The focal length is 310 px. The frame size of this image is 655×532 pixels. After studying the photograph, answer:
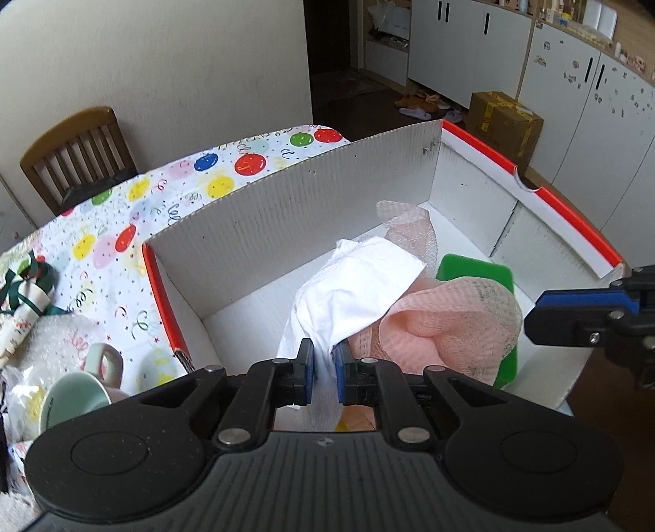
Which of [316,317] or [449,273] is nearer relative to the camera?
[316,317]

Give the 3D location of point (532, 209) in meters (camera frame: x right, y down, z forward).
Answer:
(0.174, -0.053, 0.211)

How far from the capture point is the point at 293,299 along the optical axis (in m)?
0.274

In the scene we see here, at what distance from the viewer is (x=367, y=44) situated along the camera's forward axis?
2.250 meters

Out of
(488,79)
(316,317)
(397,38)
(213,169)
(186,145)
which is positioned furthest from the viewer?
(397,38)

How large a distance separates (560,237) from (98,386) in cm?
37.6

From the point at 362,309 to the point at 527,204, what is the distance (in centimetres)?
18.0

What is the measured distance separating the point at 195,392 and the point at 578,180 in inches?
74.64

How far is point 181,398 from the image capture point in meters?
0.078

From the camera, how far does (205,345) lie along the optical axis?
0.209 meters

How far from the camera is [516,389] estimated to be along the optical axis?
0.185 m

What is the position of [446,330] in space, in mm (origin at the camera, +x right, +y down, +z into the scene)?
(60, 28, 141)

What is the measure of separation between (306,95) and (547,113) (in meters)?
1.315

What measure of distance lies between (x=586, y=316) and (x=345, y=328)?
0.117 m

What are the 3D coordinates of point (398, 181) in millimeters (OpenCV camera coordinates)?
(73, -89, 287)

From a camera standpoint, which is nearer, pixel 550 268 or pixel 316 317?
pixel 316 317

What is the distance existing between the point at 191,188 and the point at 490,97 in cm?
168.5

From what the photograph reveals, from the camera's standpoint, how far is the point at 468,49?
1402 mm

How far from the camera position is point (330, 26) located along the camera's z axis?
2149mm

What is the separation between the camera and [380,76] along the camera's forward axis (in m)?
2.362

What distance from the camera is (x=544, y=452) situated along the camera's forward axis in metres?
0.043

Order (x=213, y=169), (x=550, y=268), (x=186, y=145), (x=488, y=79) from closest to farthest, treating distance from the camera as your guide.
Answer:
(x=550, y=268) < (x=213, y=169) < (x=186, y=145) < (x=488, y=79)

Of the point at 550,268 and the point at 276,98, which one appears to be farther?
the point at 276,98
